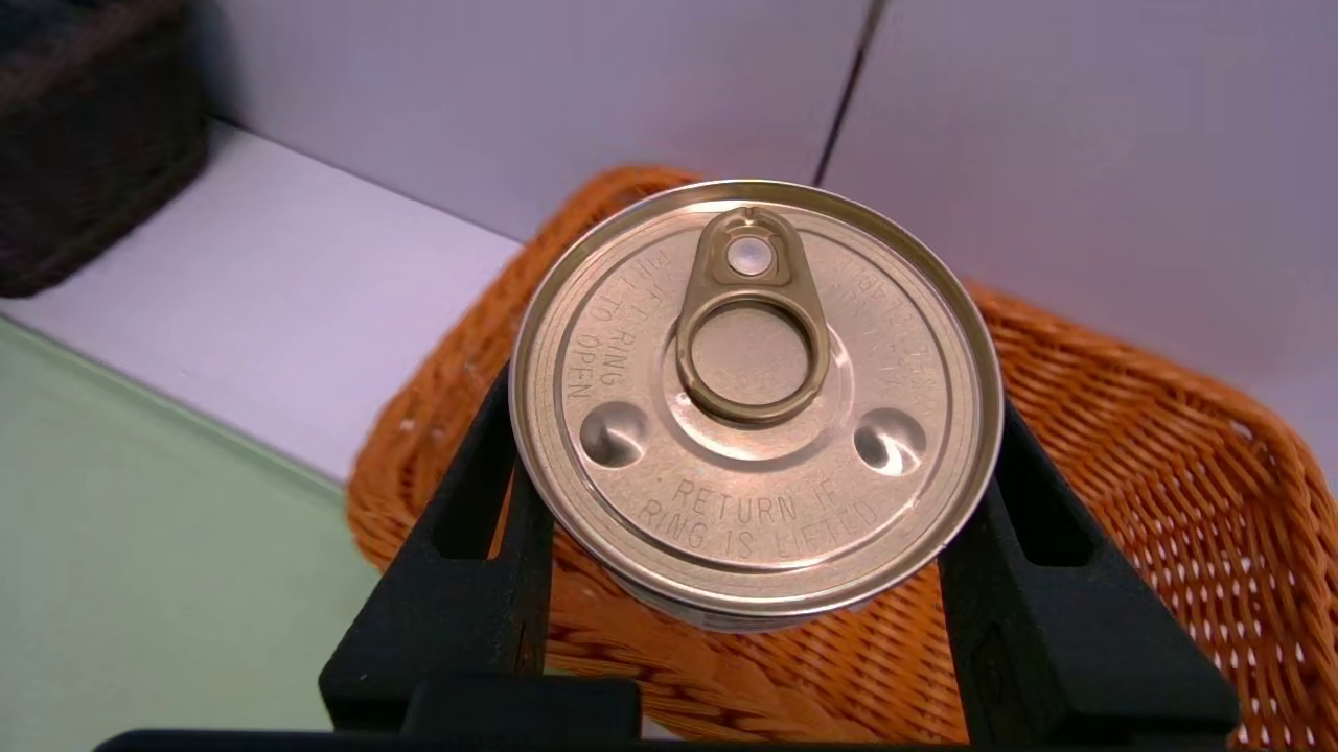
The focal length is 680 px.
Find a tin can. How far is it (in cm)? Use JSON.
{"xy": [759, 384], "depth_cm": 8.9}
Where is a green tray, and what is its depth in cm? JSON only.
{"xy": [188, 581], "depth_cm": 25.7}
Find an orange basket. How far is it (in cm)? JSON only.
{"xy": [1196, 478], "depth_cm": 25.7}
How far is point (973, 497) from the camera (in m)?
0.085
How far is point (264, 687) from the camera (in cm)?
23.9
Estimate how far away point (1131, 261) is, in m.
0.249
